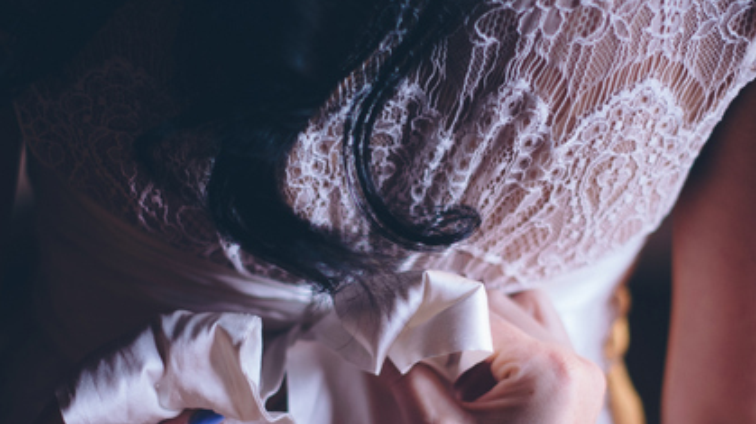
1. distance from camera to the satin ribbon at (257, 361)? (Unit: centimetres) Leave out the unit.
34.4
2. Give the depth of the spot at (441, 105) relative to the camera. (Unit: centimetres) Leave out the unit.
35.1
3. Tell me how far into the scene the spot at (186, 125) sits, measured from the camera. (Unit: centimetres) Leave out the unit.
34.6
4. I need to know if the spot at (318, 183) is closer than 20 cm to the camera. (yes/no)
No
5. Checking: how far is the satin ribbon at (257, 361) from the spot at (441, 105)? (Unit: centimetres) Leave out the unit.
14.5
